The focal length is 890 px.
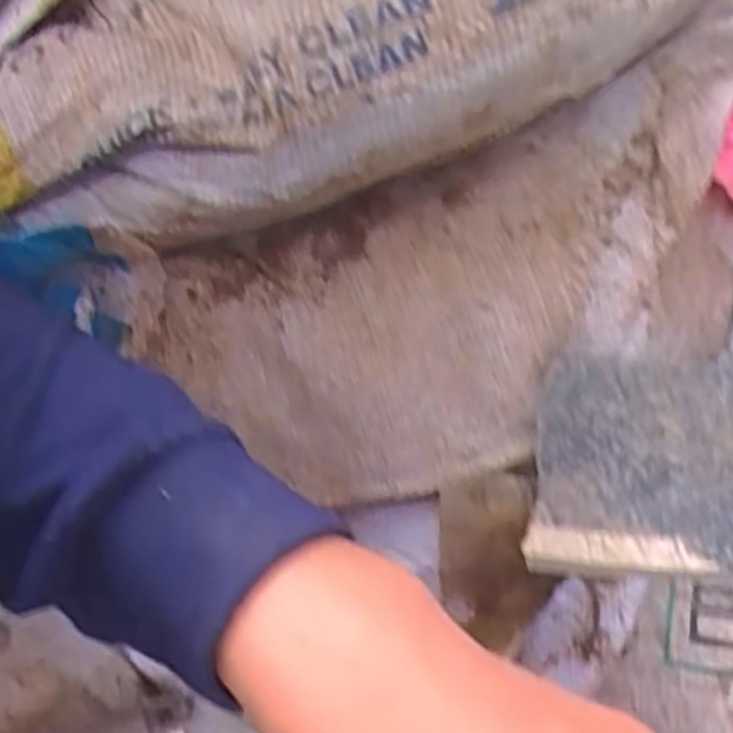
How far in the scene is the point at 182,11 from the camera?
0.32 meters

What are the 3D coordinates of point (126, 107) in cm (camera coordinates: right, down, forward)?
(-8.6, -9.3, 31.3)

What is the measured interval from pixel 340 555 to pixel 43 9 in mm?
248

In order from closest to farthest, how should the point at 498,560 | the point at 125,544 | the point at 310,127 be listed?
1. the point at 125,544
2. the point at 310,127
3. the point at 498,560

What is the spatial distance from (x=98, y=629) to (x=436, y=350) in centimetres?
15.1

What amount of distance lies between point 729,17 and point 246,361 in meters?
0.23

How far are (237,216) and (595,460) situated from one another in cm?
15.2

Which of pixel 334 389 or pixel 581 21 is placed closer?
pixel 581 21

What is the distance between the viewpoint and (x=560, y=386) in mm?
307

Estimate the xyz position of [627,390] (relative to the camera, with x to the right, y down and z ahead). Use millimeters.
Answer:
(87, 8, 301)

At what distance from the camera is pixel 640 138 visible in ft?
1.09

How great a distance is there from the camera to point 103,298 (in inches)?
13.57

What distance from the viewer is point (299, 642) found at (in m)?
0.20

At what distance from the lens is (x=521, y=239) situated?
33.8 cm

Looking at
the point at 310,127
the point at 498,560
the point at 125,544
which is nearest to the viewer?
the point at 125,544

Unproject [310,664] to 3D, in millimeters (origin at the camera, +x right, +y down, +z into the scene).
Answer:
(-13, 66, 199)

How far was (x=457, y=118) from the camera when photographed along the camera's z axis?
1.008ft

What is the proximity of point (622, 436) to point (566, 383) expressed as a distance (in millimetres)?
25

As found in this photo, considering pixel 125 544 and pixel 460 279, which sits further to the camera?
pixel 460 279

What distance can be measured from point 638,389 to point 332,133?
13.5cm

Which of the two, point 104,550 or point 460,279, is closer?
point 104,550

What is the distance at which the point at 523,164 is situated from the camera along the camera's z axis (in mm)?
354

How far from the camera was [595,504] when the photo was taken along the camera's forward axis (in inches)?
11.41
